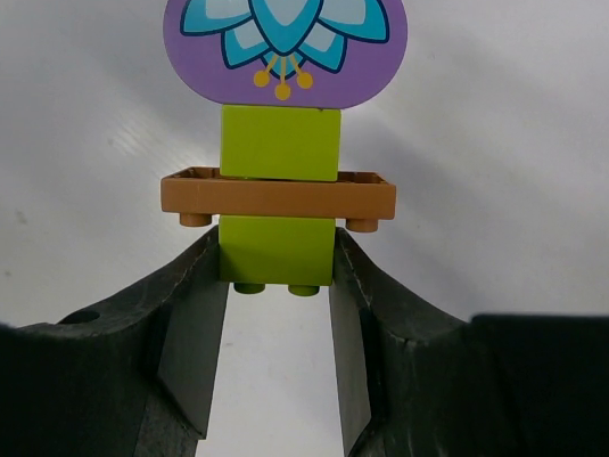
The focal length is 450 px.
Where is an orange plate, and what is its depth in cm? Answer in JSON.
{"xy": [278, 195], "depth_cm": 12.2}
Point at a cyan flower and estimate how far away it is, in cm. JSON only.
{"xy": [287, 29], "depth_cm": 11.6}
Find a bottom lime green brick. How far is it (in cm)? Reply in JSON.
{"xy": [277, 250], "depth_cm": 12.4}
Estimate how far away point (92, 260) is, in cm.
28.8
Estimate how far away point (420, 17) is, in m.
0.25
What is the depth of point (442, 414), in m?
0.04
